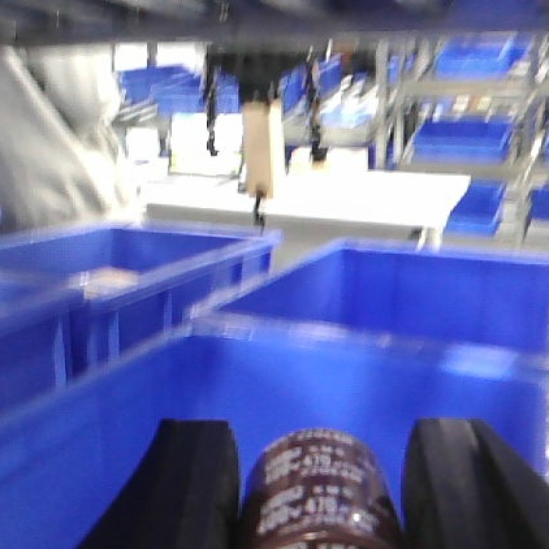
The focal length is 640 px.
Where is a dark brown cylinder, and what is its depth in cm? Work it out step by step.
Pixel: (321, 540)
Edge pixels: (240, 526), (400, 526)
Size in the image = 400 - 240 = 160 px
True size ≈ 2.7 cm
Depth = focal length * true size / size in the image = 640 * 2.7 / 160 = 10.8 cm
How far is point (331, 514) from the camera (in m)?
0.107
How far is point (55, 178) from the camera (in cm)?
131.1
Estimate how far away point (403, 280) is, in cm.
94.8
